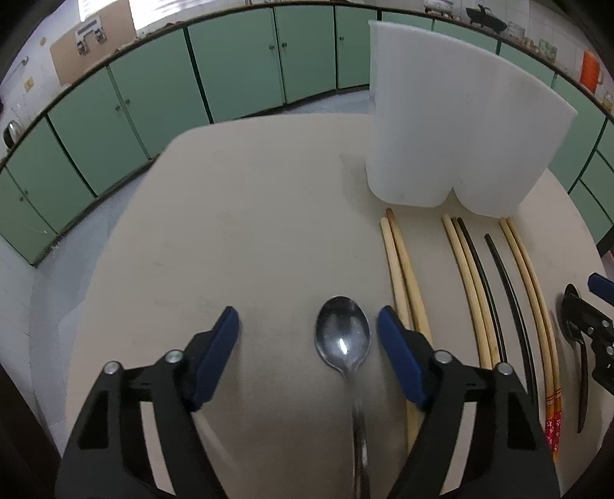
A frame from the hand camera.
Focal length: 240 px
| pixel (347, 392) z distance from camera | 10.3 centimeters |
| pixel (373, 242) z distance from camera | 15.0 centimeters |
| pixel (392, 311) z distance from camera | 10.8 centimeters |
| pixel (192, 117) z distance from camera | 108.7 centimeters |
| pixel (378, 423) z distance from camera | 9.2 centimeters |
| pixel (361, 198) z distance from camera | 17.3 centimeters |
